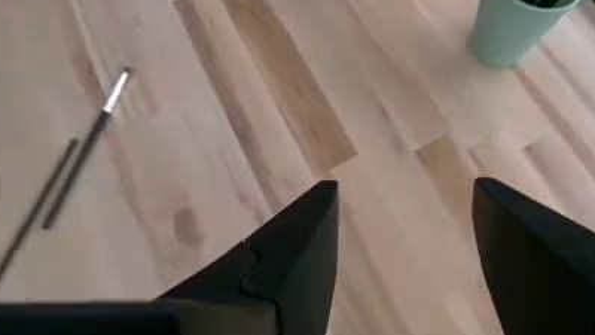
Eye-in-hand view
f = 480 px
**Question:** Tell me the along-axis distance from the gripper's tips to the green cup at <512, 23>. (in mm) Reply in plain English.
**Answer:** Ignoring sideways offset, the green cup at <512, 23> is ahead of the fingertips along the approach axis by 314 mm.

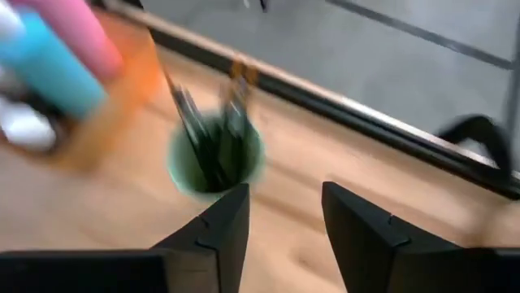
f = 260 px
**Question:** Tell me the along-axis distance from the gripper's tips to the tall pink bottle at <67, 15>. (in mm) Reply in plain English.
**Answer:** Ignoring sideways offset, the tall pink bottle at <67, 15> is ahead of the fingertips along the approach axis by 202 mm.

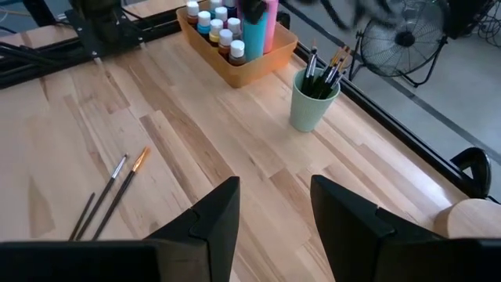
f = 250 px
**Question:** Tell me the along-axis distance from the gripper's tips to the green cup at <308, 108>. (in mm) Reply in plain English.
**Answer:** Ignoring sideways offset, the green cup at <308, 108> is ahead of the fingertips along the approach axis by 337 mm.

